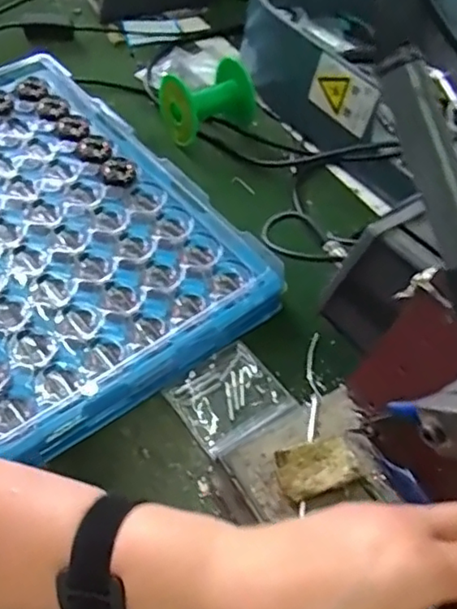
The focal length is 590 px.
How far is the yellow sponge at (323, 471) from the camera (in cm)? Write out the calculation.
Opposite edges: (277, 481), (356, 455)
Physical size ~ 5.0 cm
Size in the image = sqrt((356 - 277)**2 + (481 - 455)**2) = 83 px
Depth = focal length * physical size / size in the image = 590 * 5.0 / 83 = 35.5 cm
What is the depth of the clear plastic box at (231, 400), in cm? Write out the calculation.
Opposite edges: (189, 432), (271, 373)
Physical size ~ 7.5 cm
Size in the image = sqrt((271 - 189)**2 + (432 - 373)**2) = 101 px
Depth = focal length * physical size / size in the image = 590 * 7.5 / 101 = 43.8 cm
